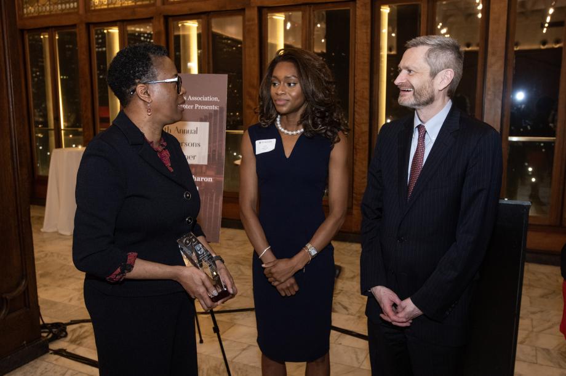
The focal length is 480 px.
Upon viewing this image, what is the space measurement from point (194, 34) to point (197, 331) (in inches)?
190

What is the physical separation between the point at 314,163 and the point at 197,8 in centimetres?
530

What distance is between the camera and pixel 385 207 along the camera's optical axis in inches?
73.3

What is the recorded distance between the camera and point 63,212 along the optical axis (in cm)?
660

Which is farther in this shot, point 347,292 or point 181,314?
point 347,292

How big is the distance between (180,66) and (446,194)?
619cm

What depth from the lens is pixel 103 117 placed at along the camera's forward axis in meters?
7.90

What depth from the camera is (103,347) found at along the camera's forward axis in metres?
1.65

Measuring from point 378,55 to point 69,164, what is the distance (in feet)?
14.3

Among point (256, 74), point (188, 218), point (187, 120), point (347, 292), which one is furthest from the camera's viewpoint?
point (256, 74)

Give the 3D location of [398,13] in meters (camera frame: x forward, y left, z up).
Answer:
(5.86, -1.43, 2.15)

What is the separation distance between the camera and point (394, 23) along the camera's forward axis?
5914mm

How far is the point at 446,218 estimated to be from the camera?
1.70 meters

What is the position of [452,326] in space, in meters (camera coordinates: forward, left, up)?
(1.73, -0.62, -0.50)

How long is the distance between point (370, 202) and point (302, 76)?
685mm

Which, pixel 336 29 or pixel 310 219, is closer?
pixel 310 219

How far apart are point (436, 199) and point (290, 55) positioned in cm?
102

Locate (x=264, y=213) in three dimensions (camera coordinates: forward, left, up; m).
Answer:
(2.34, 0.09, -0.12)

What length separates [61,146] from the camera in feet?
27.6

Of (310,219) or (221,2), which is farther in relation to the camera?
(221,2)

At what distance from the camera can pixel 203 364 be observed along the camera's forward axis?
3148 millimetres

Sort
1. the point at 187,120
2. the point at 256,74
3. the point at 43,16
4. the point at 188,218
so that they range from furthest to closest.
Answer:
the point at 43,16 → the point at 256,74 → the point at 187,120 → the point at 188,218

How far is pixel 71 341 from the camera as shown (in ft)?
11.6
